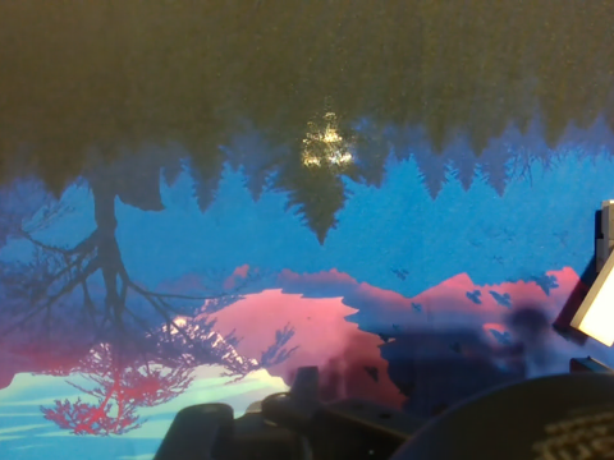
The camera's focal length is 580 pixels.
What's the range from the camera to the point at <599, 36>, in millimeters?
In camera coordinates, the point at <599, 36> has a depth of 411 mm.
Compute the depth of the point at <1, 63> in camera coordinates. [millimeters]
The depth at the point at <1, 63> is 438 mm.
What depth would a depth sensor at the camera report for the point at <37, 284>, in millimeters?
Along the camera's viewing axis, the point at <37, 284> is 440 mm out.
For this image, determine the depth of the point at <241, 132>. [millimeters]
The range from the camera to the point at <241, 132> is 428 mm.
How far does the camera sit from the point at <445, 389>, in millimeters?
Relative to the camera, the point at <445, 389> sits at a depth of 421 mm.
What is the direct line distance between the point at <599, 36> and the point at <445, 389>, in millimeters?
Straight-line distance, the point at <599, 36> to the point at <445, 389>: 280 mm.
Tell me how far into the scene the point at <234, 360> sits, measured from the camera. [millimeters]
The point at <234, 360> sits 431 mm from the camera.
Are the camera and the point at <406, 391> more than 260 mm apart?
yes
